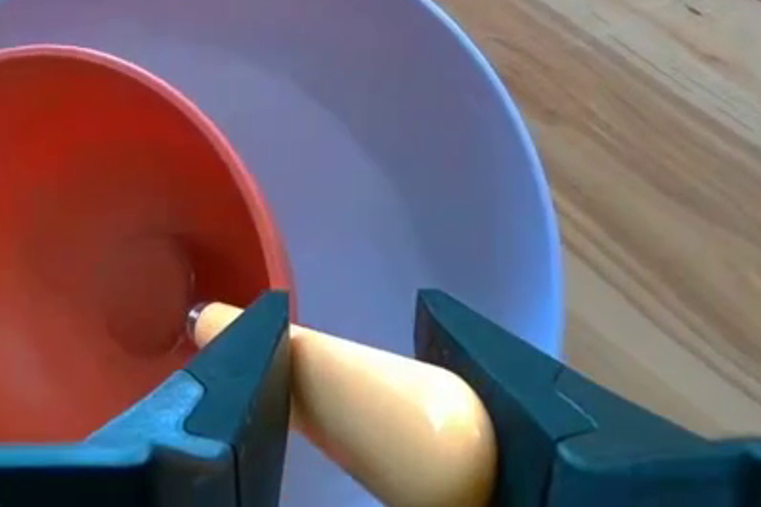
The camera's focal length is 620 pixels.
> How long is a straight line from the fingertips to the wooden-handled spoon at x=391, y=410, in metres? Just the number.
0.031
